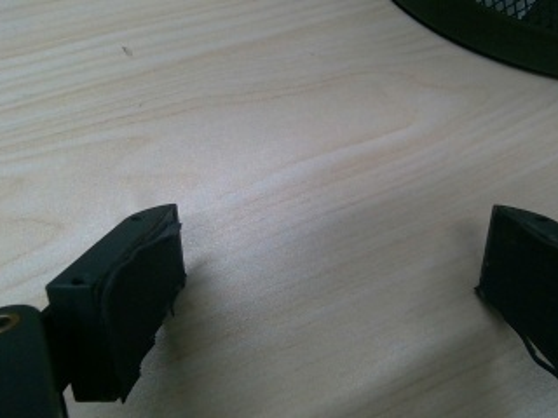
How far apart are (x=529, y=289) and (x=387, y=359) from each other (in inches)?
1.48

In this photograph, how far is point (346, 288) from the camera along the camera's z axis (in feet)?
0.336

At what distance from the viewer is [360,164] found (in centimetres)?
12.0

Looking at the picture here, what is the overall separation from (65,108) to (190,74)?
0.148 ft

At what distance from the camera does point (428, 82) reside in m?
0.135

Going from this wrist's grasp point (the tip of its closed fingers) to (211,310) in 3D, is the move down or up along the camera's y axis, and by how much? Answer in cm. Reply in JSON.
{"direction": "down", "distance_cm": 1.9}

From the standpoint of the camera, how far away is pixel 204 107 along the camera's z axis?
134 mm

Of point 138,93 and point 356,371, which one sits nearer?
point 356,371

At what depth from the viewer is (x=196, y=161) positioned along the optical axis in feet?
0.406

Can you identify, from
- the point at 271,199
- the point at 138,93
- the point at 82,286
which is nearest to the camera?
the point at 82,286

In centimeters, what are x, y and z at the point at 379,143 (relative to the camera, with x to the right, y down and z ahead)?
(3.3, -2.2, 12.3)

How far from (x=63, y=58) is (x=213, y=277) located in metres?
0.108

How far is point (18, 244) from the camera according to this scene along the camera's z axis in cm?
11.3

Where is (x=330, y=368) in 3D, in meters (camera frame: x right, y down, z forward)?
(0.013, 0.040, 0.093)

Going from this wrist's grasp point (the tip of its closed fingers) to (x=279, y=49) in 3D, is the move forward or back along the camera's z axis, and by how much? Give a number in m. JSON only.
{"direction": "forward", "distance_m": 0.033}

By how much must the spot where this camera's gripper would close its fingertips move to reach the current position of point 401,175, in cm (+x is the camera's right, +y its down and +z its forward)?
(2.2, -1.8, 0.5)

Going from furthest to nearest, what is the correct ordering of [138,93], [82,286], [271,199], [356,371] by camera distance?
[138,93], [271,199], [356,371], [82,286]

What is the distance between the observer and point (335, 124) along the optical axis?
128 mm

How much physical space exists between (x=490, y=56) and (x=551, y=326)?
0.360ft

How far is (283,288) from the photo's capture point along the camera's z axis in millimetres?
103

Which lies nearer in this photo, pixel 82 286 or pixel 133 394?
pixel 82 286

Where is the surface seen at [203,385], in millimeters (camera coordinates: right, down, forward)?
(-18, 43, 93)

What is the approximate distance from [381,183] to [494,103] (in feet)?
0.180

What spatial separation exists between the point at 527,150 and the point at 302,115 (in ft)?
0.248

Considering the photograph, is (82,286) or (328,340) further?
(328,340)

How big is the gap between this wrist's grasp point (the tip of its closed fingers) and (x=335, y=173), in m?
0.020

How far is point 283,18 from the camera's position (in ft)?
0.505
